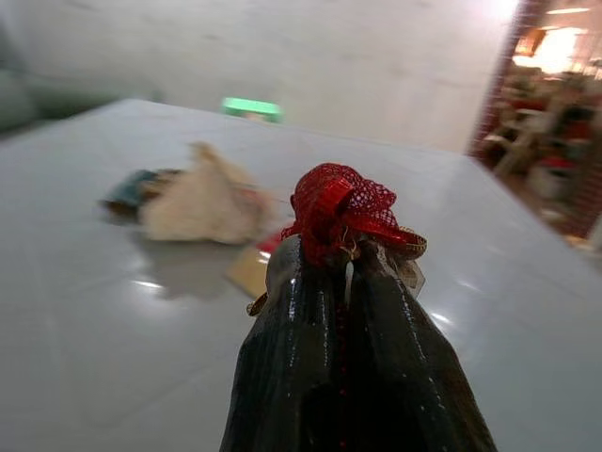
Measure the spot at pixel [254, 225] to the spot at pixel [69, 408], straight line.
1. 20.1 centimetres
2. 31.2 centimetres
1.

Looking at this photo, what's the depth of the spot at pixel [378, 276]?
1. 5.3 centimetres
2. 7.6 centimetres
2.

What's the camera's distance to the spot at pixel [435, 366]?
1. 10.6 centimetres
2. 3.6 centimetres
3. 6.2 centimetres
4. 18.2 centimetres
3.

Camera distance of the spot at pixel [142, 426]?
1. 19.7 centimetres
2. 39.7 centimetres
1.

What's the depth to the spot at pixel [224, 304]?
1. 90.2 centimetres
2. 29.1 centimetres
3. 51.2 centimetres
2.

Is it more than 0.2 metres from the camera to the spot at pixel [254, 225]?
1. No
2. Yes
2.

